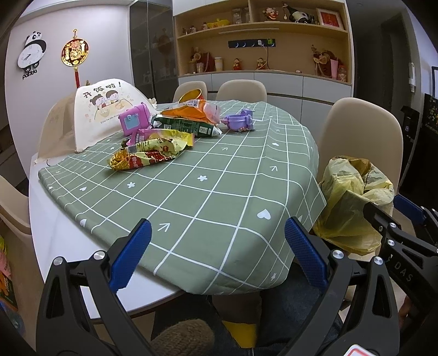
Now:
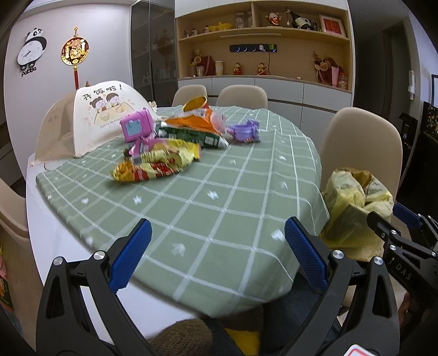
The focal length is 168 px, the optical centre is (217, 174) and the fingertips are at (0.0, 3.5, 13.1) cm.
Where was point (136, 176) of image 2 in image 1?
[131, 163]
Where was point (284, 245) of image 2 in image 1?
[272, 225]
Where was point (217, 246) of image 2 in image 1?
[201, 223]
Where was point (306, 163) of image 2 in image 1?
[300, 149]
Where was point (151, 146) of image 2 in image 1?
[146, 137]
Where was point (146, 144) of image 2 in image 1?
[142, 134]
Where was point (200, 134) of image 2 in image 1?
[194, 124]
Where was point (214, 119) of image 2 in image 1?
[207, 109]
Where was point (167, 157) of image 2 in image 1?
[161, 145]
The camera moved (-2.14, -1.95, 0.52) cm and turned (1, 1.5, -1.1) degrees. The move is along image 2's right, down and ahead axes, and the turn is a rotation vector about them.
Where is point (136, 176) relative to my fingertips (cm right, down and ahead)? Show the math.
Same point in image 1: (131, 163)
Lens distortion: too large to triangulate
Depth by eye ≈ 25.4 cm
Right of the camera ≈ -13.3 cm
Down from the camera ≈ 0.2 cm
Offset = (right, down, depth) − fingertips = (-13.3, 0.2, 25.4) − (0.0, 3.5, 13.1) = (-13.3, -3.3, 12.3) cm
Between the fingers? no
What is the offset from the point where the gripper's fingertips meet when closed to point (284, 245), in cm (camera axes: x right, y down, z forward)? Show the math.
Same point in image 1: (272, 225)
Lens distortion: too large to triangulate
Depth by eye ≈ 16.4 cm
Right of the camera ≈ 7.5 cm
Down from the camera ≈ 7.8 cm
Offset = (right, down, depth) − fingertips = (7.5, 7.8, 16.4) − (0.0, 3.5, 13.1) = (7.5, 4.3, 3.3) cm
Between the fingers? no
